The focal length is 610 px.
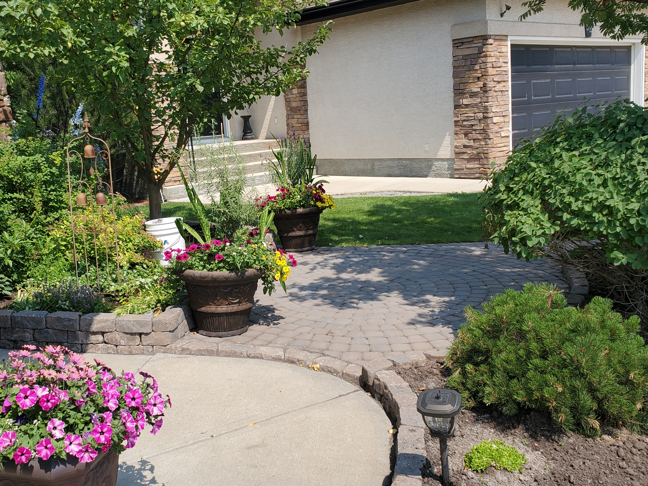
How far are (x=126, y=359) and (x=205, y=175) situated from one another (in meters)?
2.62

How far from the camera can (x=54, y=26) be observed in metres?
5.58

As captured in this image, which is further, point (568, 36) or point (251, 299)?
point (568, 36)

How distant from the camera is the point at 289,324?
5.29 meters

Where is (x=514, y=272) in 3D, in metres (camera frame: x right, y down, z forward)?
(2.01, 0.31, 6.41)

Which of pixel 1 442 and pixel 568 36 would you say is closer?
pixel 1 442

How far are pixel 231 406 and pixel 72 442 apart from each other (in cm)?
166

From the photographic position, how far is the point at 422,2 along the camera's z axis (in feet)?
42.2

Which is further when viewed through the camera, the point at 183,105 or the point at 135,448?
the point at 183,105

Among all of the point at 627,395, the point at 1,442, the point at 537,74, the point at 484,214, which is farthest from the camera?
the point at 537,74

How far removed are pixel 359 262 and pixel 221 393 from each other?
3.40 metres

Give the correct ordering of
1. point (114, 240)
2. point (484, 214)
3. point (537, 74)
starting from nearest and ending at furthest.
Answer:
point (484, 214), point (114, 240), point (537, 74)

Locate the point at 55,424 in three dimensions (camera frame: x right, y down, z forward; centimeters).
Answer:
(-103, 70, 233)

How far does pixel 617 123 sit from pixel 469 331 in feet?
6.45

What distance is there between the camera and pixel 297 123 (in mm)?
15758

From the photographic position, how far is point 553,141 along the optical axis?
4.62 m

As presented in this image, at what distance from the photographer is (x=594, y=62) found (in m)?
15.5

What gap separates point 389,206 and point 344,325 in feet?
18.1

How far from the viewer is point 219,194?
257 inches

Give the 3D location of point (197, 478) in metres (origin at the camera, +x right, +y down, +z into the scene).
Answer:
(-0.66, 1.22, 3.16)

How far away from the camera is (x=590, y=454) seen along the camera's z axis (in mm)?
3074

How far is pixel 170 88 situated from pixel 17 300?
2654 millimetres

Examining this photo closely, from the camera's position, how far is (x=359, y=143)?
48.0 ft
